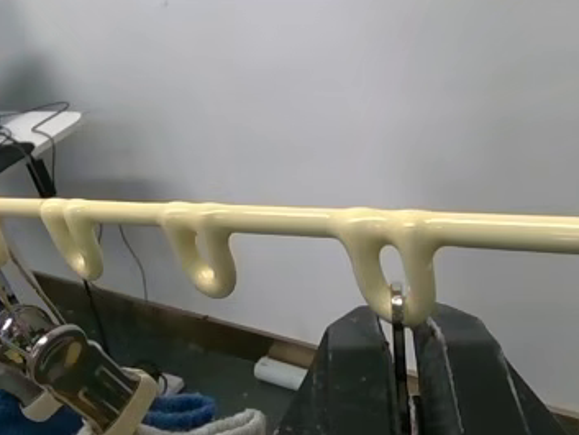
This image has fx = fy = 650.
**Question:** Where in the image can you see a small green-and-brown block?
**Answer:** Not visible

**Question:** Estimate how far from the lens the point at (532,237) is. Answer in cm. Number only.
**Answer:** 8.5

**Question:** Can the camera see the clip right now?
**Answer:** Yes

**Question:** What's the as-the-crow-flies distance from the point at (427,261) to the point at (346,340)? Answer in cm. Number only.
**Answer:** 1.8

